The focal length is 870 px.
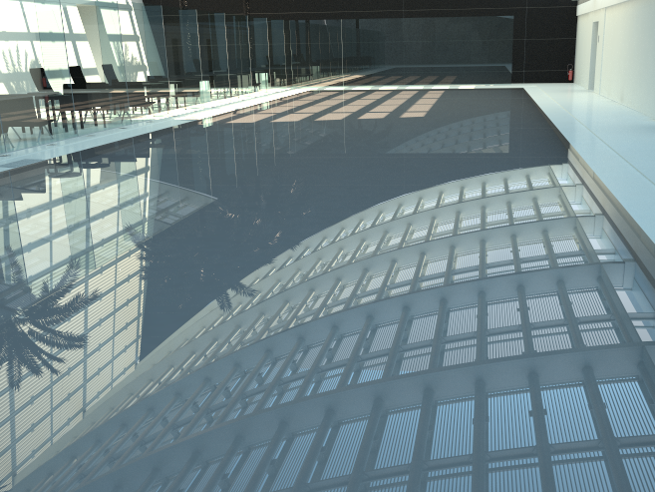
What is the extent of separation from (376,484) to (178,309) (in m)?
2.91

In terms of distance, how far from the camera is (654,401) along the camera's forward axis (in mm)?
4149

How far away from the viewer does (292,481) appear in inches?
137

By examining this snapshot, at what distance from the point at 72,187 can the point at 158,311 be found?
6365 mm

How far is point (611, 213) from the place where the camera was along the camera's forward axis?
29.7 feet

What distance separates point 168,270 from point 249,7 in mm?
34153

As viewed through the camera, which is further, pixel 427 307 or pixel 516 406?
pixel 427 307

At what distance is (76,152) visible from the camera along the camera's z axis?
16.0m

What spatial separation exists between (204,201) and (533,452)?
24.1ft

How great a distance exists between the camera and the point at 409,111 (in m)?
24.1

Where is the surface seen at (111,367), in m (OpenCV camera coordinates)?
(-1.22, 0.69, 4.91)

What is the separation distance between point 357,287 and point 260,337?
4.19 feet

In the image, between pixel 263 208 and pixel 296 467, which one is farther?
pixel 263 208

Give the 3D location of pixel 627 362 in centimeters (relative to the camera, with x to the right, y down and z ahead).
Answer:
(166, 64, 470)

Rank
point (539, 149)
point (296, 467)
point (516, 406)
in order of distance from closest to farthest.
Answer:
1. point (296, 467)
2. point (516, 406)
3. point (539, 149)

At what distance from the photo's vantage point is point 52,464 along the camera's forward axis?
3.73m

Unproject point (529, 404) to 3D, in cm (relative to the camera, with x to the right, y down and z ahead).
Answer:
(100, 77, 417)

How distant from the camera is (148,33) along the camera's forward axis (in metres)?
22.4

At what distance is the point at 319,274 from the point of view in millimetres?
6855

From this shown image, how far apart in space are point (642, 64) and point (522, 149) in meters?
8.34

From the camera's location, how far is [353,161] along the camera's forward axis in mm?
13825

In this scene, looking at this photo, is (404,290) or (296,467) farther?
(404,290)

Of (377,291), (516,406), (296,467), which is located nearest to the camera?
(296,467)
